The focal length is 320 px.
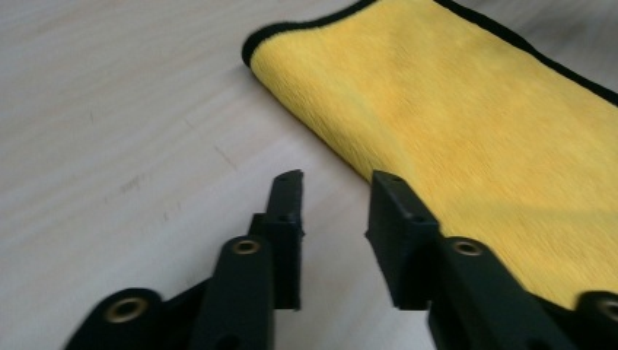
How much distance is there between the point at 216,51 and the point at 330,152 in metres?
0.11

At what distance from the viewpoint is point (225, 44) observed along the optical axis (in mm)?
220

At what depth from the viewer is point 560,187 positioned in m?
0.17

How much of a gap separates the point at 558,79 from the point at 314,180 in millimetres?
194

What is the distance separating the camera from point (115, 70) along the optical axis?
19.8 cm

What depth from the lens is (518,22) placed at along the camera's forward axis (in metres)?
0.27

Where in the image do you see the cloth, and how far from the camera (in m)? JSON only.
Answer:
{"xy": [467, 124], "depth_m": 0.189}

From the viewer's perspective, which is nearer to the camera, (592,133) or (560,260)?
(560,260)

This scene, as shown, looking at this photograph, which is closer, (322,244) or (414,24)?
(322,244)

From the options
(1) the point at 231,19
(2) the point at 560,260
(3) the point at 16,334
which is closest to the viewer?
(3) the point at 16,334

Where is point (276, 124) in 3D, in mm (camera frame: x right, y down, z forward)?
(-19, -30, 186)

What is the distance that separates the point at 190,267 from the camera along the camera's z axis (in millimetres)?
139

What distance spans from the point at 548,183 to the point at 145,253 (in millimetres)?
209

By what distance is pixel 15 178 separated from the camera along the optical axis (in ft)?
0.50

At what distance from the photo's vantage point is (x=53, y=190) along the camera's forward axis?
6.00 inches

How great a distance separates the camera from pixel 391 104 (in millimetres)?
192

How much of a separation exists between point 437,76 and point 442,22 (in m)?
0.07

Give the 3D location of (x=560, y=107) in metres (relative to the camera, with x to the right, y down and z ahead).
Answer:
(0.165, -0.045, 0.206)
